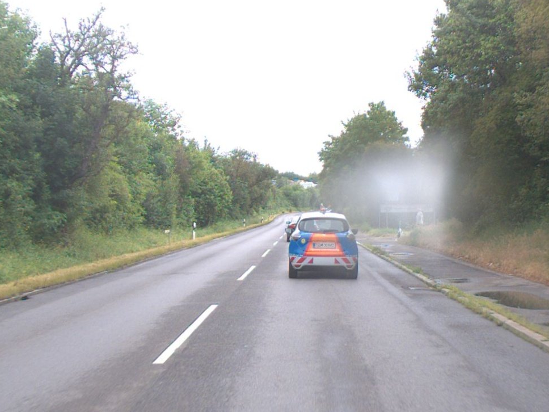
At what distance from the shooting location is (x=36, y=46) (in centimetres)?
3699

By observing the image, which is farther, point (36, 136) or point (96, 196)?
point (96, 196)

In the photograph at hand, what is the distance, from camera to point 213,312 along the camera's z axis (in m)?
14.1

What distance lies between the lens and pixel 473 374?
880cm

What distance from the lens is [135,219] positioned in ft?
183

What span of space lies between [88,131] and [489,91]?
15174 millimetres

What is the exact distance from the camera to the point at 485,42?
27.7 metres

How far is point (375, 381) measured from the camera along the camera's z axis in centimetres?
837

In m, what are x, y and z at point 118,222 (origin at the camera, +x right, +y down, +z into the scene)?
(-8.32, 0.85, 49.55)

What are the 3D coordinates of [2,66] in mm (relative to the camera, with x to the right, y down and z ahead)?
(-9558, -4692, 33007)

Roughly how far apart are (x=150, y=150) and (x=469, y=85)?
37448 millimetres

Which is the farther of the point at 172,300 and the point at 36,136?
the point at 36,136

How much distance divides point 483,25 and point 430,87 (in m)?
7.63

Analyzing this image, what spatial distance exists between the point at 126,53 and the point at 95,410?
2873 cm

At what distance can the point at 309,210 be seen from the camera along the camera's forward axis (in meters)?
22.4

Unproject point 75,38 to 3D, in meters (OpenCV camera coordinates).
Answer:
(-7.82, -6.27, 36.73)

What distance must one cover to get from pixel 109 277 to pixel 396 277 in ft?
25.8

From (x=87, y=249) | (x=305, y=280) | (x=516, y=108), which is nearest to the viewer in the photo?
(x=305, y=280)

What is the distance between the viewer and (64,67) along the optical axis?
1496 inches

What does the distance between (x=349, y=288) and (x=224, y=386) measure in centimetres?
1091

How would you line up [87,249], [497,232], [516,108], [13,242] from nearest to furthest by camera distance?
[516,108]
[497,232]
[13,242]
[87,249]

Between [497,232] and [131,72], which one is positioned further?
[131,72]

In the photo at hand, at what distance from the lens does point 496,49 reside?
2851 cm
